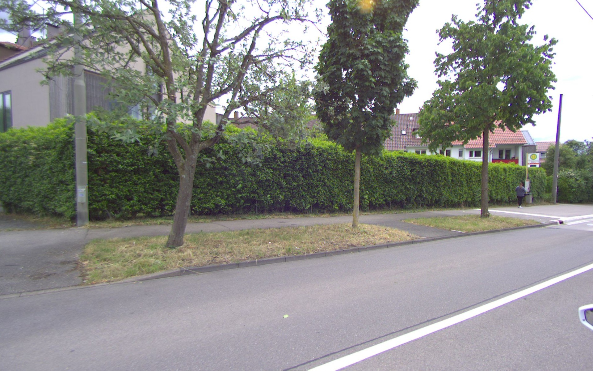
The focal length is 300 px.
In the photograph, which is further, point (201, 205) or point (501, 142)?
point (501, 142)

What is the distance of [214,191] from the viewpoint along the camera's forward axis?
1043cm

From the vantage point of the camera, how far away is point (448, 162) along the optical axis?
1816 cm

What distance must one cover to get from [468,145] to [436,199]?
24065 millimetres

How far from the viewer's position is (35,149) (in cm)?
889

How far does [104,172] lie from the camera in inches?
342

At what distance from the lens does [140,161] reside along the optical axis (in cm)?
914

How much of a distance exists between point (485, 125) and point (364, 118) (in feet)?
27.7

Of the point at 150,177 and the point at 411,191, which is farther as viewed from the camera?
the point at 411,191

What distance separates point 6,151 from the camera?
31.8 ft

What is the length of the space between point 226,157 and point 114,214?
3.74 meters

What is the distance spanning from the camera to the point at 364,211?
1380cm

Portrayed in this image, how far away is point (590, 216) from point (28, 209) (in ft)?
84.0

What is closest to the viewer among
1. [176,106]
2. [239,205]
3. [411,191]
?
[176,106]

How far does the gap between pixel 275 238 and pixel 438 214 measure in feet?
30.0

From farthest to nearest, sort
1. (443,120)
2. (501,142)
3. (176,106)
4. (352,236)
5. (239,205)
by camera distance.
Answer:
1. (501,142)
2. (443,120)
3. (239,205)
4. (352,236)
5. (176,106)

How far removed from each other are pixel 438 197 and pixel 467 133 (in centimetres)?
564

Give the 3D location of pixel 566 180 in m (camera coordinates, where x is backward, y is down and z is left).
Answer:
(-29.27, -0.67, -25.75)

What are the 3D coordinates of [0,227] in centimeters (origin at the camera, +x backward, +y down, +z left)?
(-766, 95, 751)

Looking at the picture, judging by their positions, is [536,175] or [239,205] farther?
[536,175]

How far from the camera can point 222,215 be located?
34.3 ft

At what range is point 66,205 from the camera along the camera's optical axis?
8335 millimetres

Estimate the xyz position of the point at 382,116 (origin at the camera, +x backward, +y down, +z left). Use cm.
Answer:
(-822, -186, -227)
